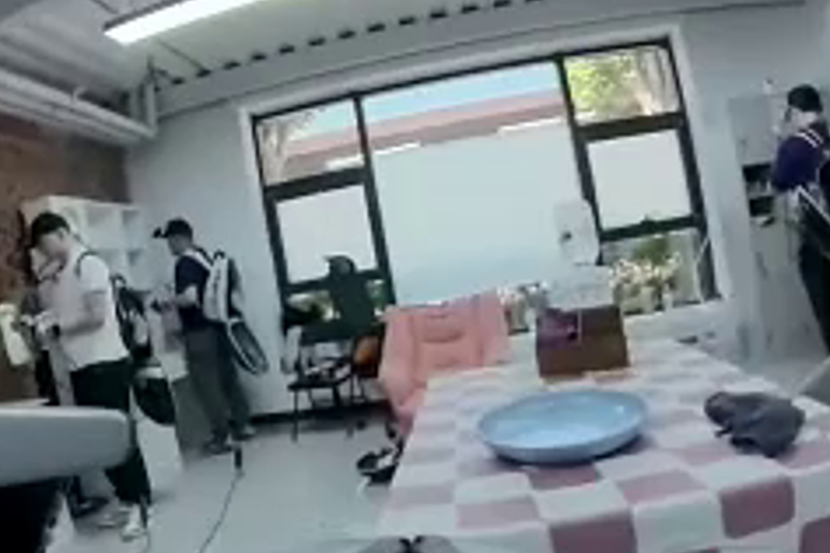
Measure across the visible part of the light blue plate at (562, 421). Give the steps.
Real span ≈ 23.9 cm
Edges: (481, 427), (642, 427)
Span in the image = 642 - 481 = 161 px
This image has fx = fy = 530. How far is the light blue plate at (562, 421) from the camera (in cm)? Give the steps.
Depth = focal length · real span / span in the image = 530 · 23.9 / 161 = 78.7 cm
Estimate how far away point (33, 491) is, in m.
0.20
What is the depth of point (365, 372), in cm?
348.1
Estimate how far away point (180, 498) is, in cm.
279.5
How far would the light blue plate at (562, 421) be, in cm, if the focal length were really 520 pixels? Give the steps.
Depth = focal length · real span / span in the image = 520 · 23.9 / 161 = 77.2 cm
